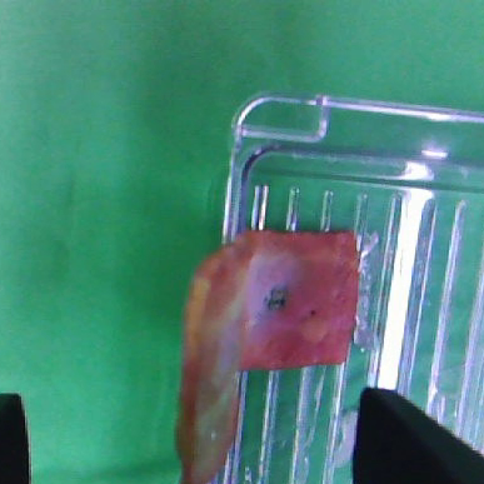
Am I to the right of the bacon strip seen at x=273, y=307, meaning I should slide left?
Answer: no
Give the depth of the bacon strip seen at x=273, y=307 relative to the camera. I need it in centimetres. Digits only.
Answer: 19.3
